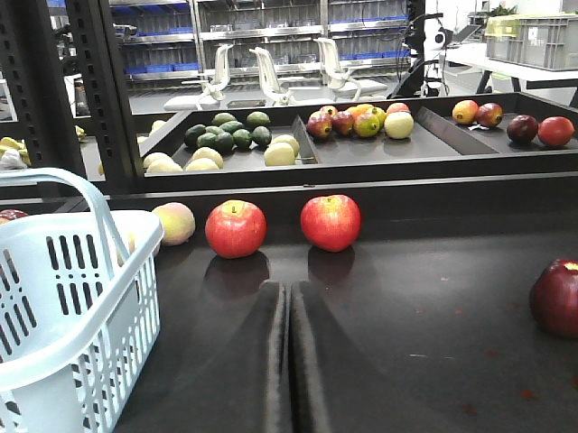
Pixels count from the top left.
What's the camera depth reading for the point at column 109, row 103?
788 millimeters.

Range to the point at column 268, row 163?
1049 millimeters.

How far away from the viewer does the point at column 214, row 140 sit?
1273 millimeters.

